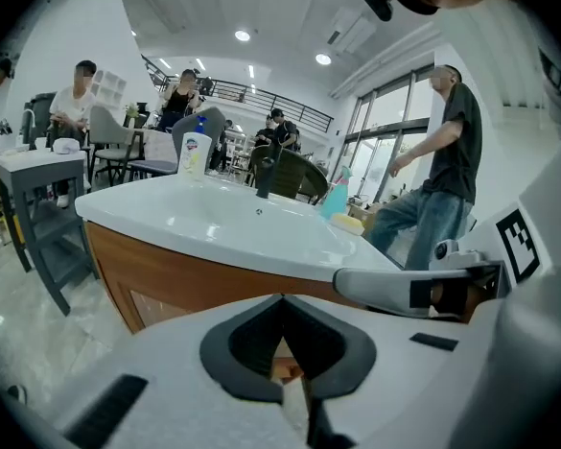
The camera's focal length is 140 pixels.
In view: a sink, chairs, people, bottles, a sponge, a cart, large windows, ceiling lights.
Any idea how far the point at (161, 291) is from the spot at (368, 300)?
Approx. 10.5 inches
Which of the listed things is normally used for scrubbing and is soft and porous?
Sponge
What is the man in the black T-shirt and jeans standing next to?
The white sink counter
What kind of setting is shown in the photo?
A bright indoor room with people
